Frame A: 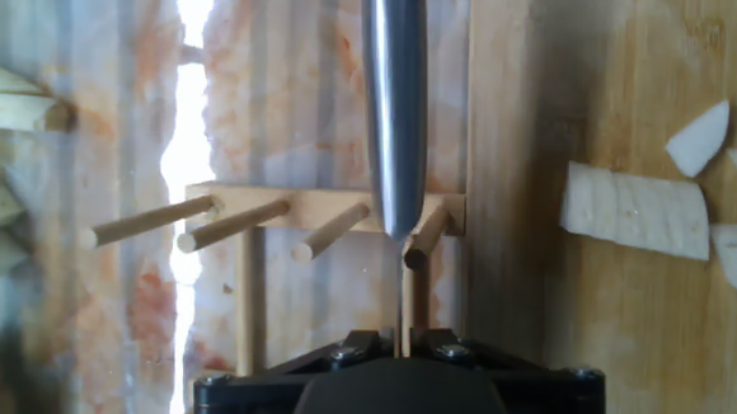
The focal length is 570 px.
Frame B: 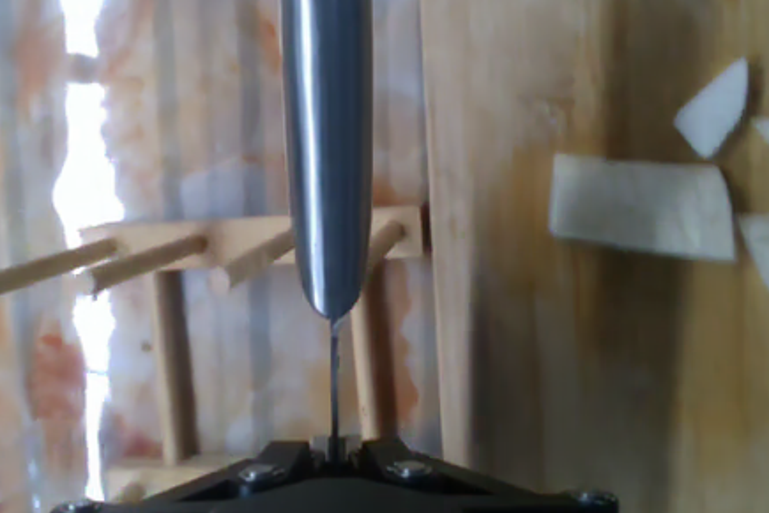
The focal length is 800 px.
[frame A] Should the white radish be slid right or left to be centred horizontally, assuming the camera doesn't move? left
